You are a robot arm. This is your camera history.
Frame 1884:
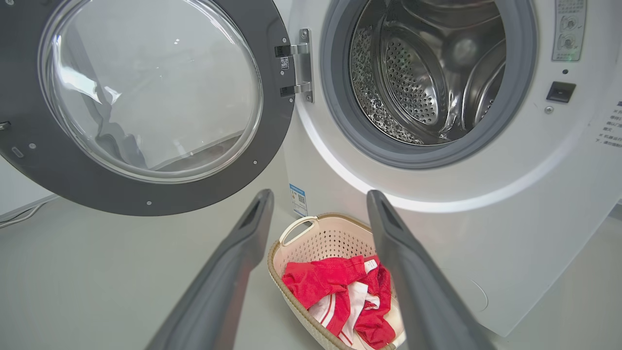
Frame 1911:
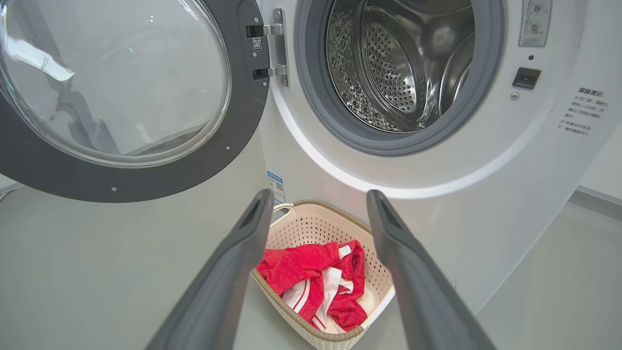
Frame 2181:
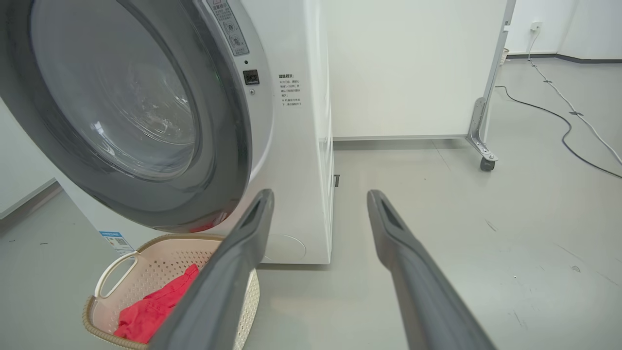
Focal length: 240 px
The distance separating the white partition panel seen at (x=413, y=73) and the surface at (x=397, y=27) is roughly 16.1 cm.
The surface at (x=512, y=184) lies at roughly 80.6 cm from the camera.
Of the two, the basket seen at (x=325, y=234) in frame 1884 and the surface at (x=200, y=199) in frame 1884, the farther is the basket seen at (x=325, y=234) in frame 1884.
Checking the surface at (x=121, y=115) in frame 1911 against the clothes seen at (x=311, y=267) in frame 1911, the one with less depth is the surface at (x=121, y=115) in frame 1911.
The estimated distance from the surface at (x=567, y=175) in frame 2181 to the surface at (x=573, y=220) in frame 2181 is 27.1 cm.
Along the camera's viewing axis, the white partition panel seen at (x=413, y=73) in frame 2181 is 84.3 cm out.
